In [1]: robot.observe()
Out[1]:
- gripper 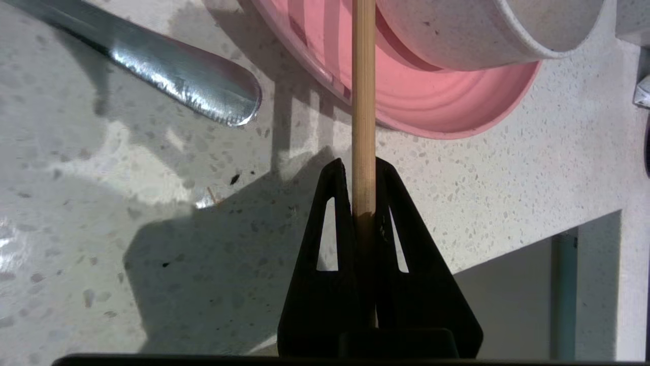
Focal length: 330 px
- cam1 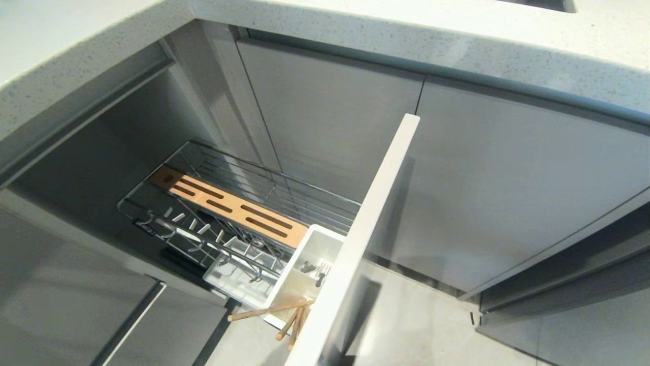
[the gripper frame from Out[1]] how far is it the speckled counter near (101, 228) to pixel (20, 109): 0.04 meters.
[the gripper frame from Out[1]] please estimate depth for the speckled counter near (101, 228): 0.10 meters.
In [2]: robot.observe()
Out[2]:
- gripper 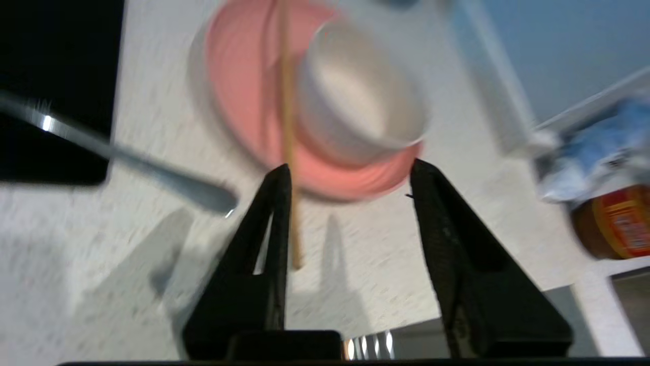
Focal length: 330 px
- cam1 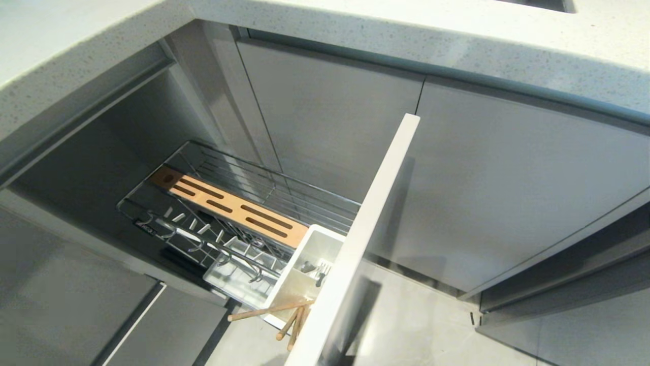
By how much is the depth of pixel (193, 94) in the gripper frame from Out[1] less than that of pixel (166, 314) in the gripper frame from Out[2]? 0.06 meters.
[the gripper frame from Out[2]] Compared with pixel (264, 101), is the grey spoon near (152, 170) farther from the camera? No.
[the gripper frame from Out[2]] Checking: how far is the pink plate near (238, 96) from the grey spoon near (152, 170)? 0.08 meters.
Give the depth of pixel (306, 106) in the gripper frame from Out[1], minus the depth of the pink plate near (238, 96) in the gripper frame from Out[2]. -0.10 meters.
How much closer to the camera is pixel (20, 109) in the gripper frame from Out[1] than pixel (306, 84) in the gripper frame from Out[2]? 0.14 meters.
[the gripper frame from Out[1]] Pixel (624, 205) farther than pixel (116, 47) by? 0.24 meters.
